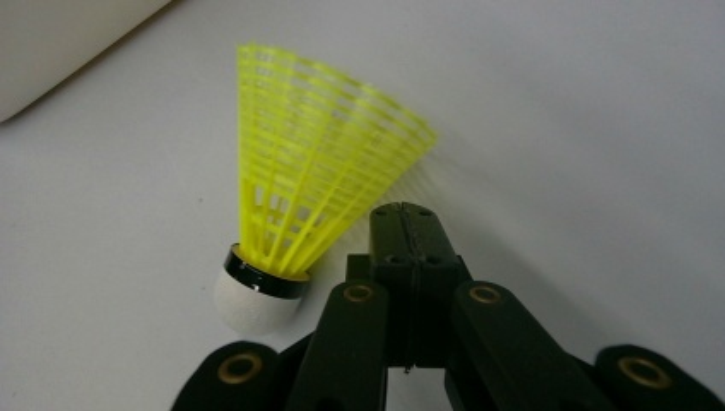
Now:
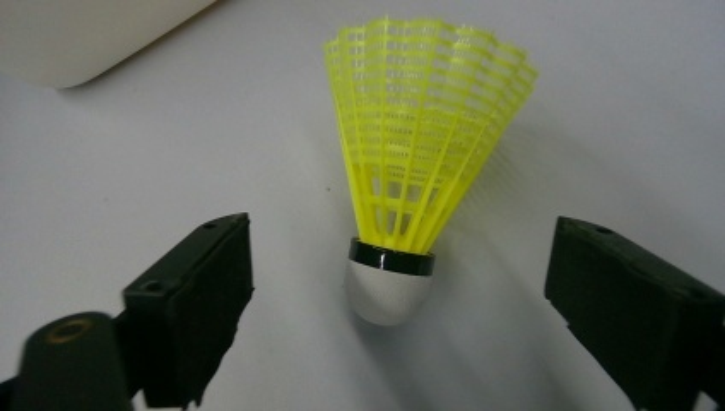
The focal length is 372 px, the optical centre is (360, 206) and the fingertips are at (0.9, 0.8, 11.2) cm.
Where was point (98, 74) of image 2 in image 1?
[23, 108]
